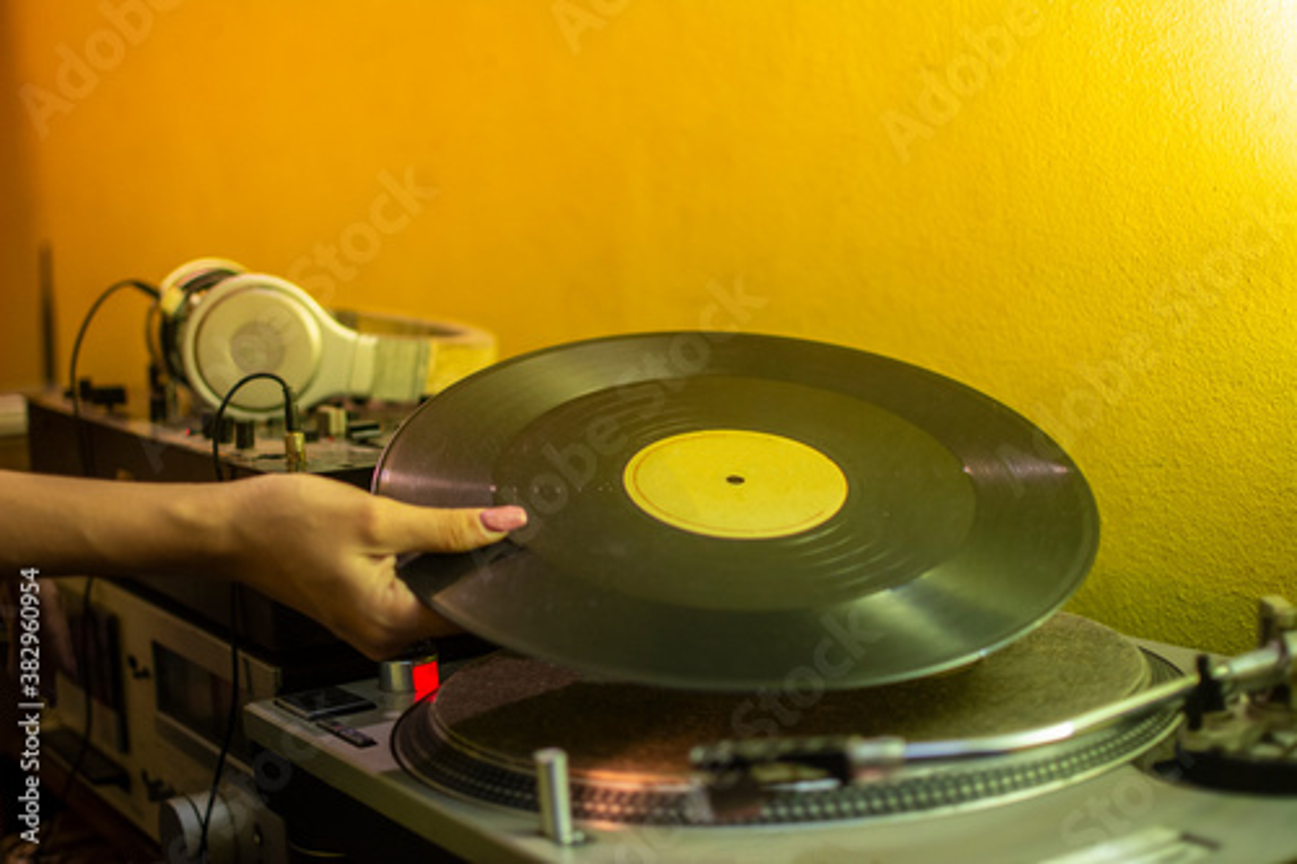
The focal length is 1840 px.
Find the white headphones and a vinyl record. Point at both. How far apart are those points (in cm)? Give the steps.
White headphones: pixel (299, 343), depth ≈ 102.3 cm
Vinyl record: pixel (743, 515), depth ≈ 76.2 cm
Offset across the image ≈ 24.8 cm
Depth offset = 102.3 - 76.2 = 26.1 cm
Distance = sqrt(offset across the image^2 + depth offset^2) = sqrt(24.8^2 + 26.1^2) = 36.0 cm
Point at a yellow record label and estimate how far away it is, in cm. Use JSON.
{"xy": [735, 483], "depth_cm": 78.4}
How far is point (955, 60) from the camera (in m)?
0.98
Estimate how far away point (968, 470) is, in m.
0.78
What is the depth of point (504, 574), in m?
0.72
